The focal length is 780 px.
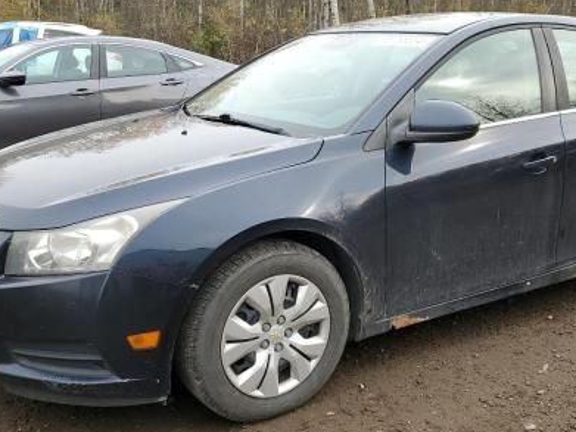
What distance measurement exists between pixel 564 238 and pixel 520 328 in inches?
20.9

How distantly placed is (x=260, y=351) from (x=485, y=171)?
138cm

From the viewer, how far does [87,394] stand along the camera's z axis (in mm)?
2872

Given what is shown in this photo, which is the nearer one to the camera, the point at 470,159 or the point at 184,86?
the point at 470,159

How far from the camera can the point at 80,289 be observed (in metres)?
2.78

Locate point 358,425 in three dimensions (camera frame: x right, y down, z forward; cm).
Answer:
(29, 85, 312)

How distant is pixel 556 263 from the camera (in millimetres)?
3989

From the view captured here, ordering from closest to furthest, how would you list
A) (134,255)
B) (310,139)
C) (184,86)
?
(134,255) < (310,139) < (184,86)

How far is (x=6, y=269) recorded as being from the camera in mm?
2862

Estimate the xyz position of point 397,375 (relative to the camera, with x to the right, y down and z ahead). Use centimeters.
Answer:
(51, 74, 356)

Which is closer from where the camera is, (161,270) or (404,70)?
(161,270)

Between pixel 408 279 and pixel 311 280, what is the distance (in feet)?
1.81

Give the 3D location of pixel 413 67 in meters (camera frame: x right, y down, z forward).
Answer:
(0.58, -0.69, 3.60)

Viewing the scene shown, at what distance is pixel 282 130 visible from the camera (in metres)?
3.52

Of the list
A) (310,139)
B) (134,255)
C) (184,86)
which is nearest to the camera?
(134,255)

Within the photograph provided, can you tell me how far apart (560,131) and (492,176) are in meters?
0.56

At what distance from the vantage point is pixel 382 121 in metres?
3.42

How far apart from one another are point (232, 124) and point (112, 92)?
5242 mm

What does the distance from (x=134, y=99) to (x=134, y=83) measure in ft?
0.66

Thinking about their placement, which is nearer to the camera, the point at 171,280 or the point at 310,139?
the point at 171,280

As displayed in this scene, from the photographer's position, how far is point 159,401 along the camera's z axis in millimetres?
2950

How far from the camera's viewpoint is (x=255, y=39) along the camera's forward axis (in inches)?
1004

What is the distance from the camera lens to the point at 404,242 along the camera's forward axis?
3.41m
